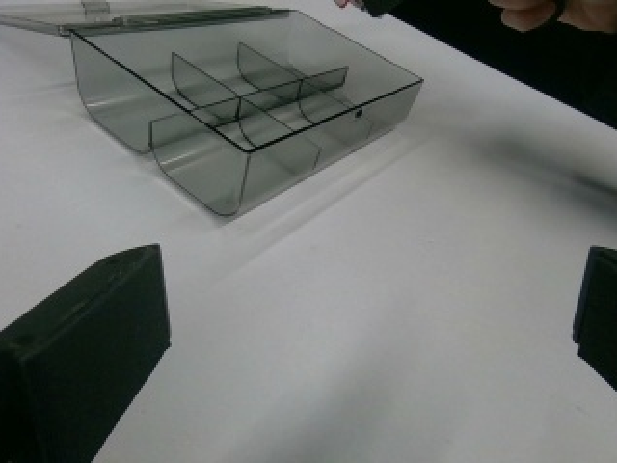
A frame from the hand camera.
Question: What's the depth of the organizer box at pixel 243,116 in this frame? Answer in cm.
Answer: 24.7 centimeters

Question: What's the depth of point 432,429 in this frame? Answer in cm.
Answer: 15.7 centimeters

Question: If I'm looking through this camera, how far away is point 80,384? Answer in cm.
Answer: 6.3 centimeters

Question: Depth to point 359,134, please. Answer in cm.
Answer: 26.6 centimeters

